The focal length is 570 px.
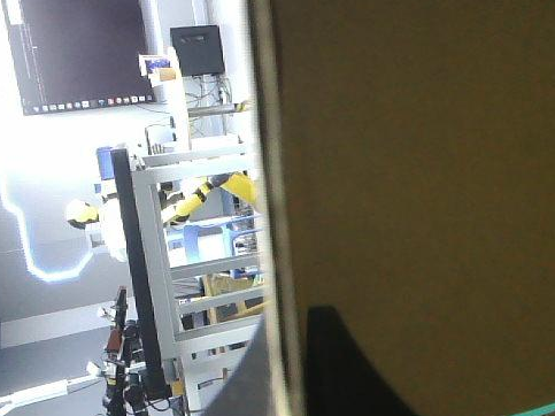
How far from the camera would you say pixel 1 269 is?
20.509ft

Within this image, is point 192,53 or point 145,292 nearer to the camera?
point 145,292

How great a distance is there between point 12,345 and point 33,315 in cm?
43.4

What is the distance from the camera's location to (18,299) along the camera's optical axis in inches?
251.34

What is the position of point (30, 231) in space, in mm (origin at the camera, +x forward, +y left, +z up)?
(6226, 2639, -251)

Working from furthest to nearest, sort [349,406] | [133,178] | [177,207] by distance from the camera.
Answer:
1. [177,207]
2. [133,178]
3. [349,406]

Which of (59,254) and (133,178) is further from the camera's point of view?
(59,254)

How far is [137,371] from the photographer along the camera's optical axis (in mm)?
2657

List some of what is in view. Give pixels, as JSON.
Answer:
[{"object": "brown box", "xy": [451, 126]}]

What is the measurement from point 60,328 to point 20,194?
150.4 cm

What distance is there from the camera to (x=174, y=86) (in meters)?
5.392

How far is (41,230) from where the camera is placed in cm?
625.1

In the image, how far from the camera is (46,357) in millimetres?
5911

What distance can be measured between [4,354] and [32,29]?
331.4cm

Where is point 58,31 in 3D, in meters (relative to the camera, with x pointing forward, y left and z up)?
(5.850, 2.212, 1.787)

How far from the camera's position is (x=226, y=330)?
2381 mm

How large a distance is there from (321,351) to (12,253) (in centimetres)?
677.6

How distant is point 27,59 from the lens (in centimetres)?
583.2
